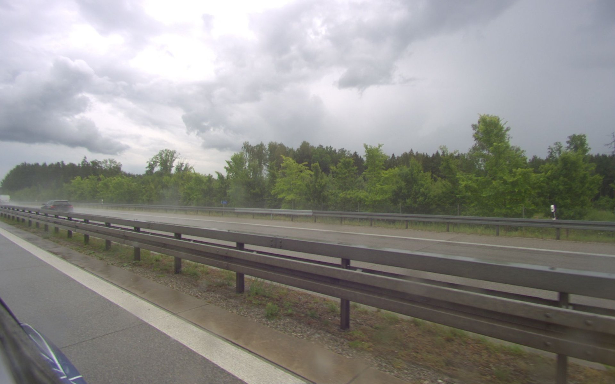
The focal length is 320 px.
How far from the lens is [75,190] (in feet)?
212

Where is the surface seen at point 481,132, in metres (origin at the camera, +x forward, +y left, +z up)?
(17.11, -9.58, 3.07)

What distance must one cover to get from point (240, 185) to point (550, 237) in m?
23.4

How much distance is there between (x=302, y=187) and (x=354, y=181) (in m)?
4.78

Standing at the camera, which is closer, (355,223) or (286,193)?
(355,223)

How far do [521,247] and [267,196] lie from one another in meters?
20.6

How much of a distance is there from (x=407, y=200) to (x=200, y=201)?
77.3ft

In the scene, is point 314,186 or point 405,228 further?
point 314,186

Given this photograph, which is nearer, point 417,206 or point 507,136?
point 507,136

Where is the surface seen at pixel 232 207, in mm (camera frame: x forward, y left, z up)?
(31426, 6952, -1563)

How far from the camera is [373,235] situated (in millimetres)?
13668

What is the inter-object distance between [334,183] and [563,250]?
49.5ft

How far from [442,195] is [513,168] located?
145 inches

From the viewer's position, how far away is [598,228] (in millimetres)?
11315

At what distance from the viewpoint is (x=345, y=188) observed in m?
22.8

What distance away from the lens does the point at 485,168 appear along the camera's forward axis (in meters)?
17.3

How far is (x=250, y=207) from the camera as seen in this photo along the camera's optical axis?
2865 cm

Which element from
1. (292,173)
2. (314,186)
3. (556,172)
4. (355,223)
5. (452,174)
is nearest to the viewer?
(556,172)

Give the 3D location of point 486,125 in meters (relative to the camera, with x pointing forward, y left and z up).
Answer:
(16.29, -9.36, 3.24)

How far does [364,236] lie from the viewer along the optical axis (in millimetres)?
13423

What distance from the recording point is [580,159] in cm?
1428

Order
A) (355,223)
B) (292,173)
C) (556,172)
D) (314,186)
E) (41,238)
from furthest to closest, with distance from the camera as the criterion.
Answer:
(292,173), (314,186), (355,223), (556,172), (41,238)

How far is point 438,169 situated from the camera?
18.4 metres
